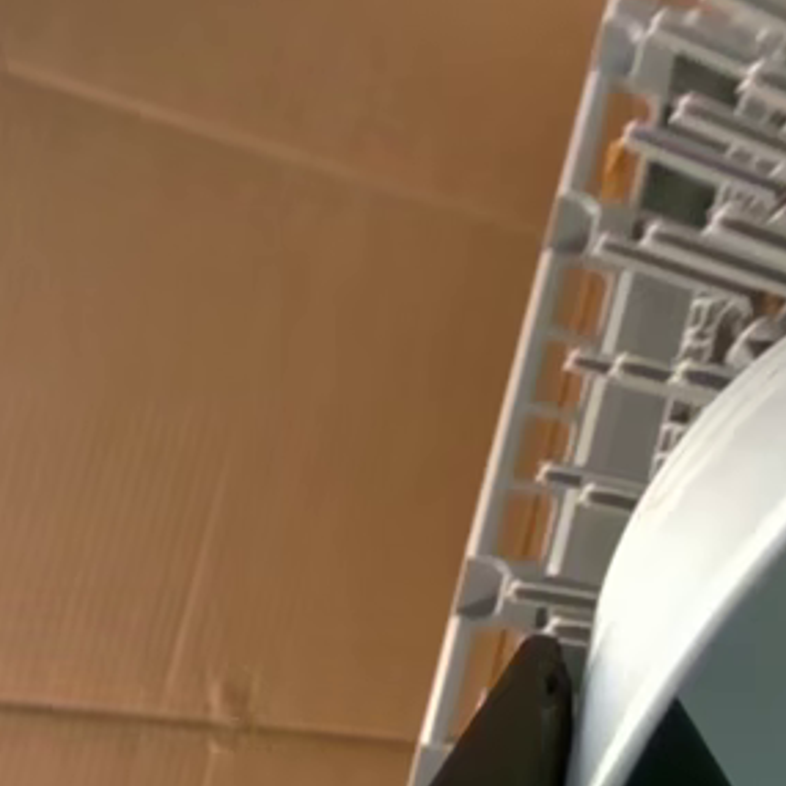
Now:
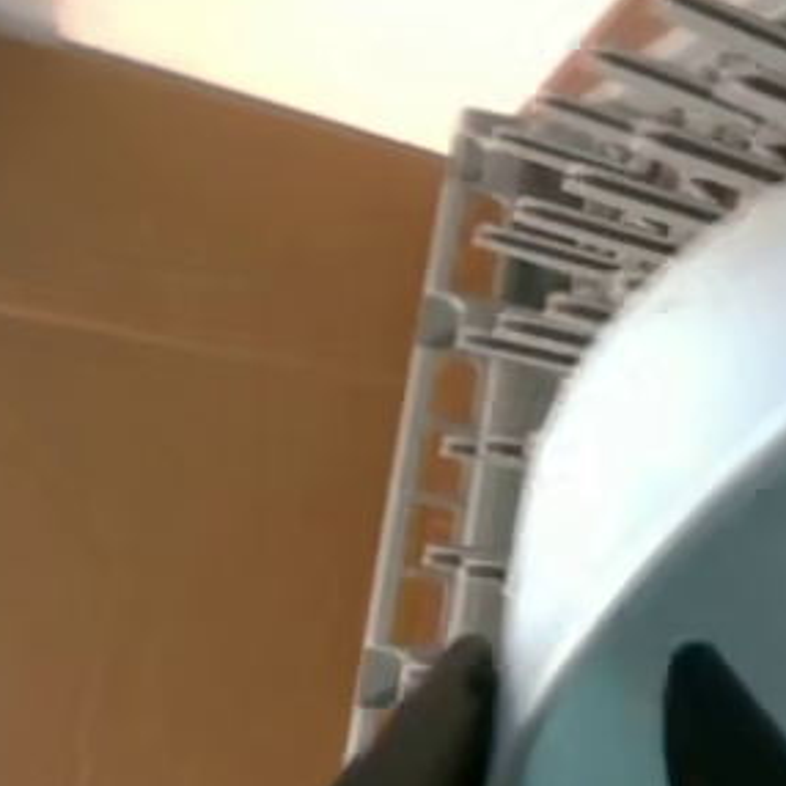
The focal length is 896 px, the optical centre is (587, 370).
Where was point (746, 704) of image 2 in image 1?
on the gripper
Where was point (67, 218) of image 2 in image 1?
[198, 0]
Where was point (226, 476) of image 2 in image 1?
[354, 324]
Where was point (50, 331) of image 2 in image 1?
[174, 135]
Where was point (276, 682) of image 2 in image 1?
[388, 551]
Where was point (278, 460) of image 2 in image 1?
[412, 312]
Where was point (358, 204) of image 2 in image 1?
[531, 17]
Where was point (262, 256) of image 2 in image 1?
[415, 71]
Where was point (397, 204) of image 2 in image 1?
[575, 22]
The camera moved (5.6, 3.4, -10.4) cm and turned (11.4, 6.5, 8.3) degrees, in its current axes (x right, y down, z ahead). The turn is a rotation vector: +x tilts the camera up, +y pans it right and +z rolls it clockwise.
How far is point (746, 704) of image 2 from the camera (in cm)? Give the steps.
In image 1: it moves with the camera, so can't triangulate
Estimated depth ≈ 7.7 cm
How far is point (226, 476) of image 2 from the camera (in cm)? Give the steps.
In image 1: (354, 324)
Lens distortion: small
Without the rotation = (354, 324) rotated by (-11.4, -6.5, -8.3) degrees = (246, 548)
Shift in y = 548 - 476 = 72 px
Pixels from centre = 548 - 370 = 178 px
Depth = (focal length · move down - pixels from centre · move ahead) / shift = (896 · 3.4 - 178 · (-10.4)) / 72 = (3046.4 - (-1851.2)) / 72 = 4897.6 / 72 = 68.0 cm
